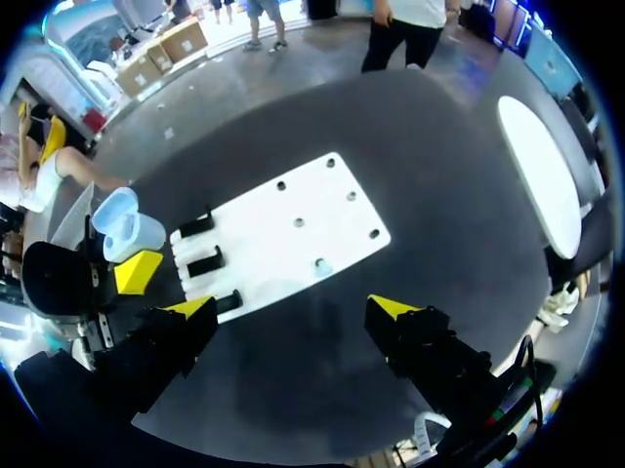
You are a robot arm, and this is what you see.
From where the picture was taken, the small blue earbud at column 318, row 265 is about 253 mm away.
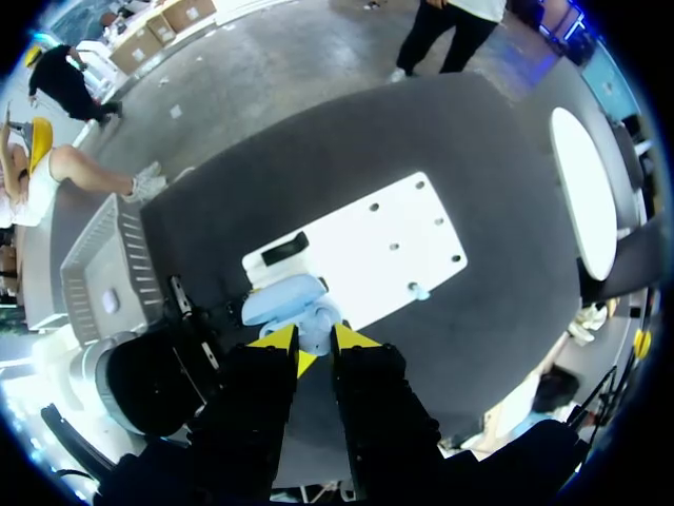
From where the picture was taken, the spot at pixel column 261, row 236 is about 306 mm away.
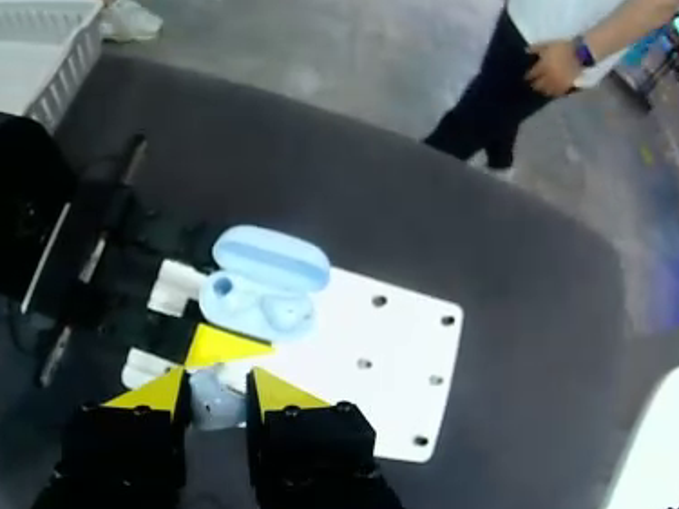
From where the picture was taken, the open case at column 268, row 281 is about 154 mm away.
